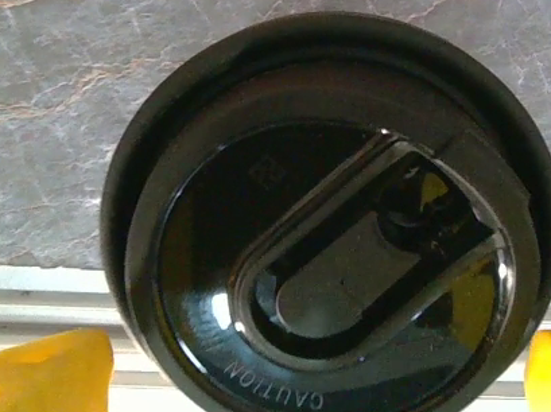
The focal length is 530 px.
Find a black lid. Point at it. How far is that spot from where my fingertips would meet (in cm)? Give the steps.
Where the fingertips would meet: at (321, 356), depth ≈ 9.3 cm
Black lid: at (333, 203), depth ≈ 8.2 cm
Forward = object depth - fingertip depth = 8.2 - 9.3 = -1.1 cm
Right of the fingertips ≈ 0.2 cm
Down from the fingertips ≈ -2.8 cm
Total distance = sqrt(forward^2 + right^2 + down^2) = sqrt((-1.1)^2 + 0.2^2 + (-2.8)^2) = 3.0 cm
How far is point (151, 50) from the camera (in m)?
0.20
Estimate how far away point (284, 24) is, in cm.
8.5
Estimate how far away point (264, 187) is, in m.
0.08
